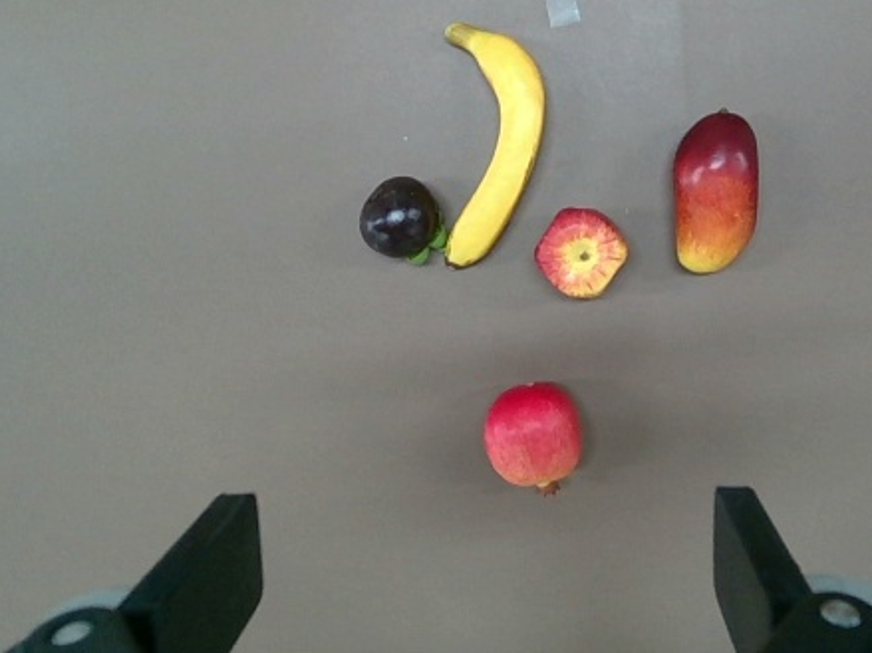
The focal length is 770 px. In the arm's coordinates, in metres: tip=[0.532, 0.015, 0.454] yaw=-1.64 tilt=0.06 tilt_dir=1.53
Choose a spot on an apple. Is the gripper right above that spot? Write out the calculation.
Apple: at (581, 253)
Going straight down, the gripper lands at: (559, 252)
Error right in the picture: about 0.016 m
Error up in the picture: about 0.000 m
Picture right, in the arm's axes = (cos(yaw), sin(yaw)) = (cos(-1.64), sin(-1.64)) = (-0.069, -0.998)
Picture up, in the arm's axes = (-sin(yaw), cos(yaw)) = (0.998, -0.069)
Move = error right * picture right + error up * picture up = 0.016 * (-0.069, -0.998) + 0.000 * (0.998, -0.069) = (-0.001, -0.016) m
New position = tip + move = (0.532, 0.015) + (-0.001, -0.016) = (0.531, -0.001) m
Distance to move = sqrt((-0.001)^2 + (-0.016)^2) = 0.016 m
Lined up (within 0.02 m)? 0.016 < 0.02, so yes
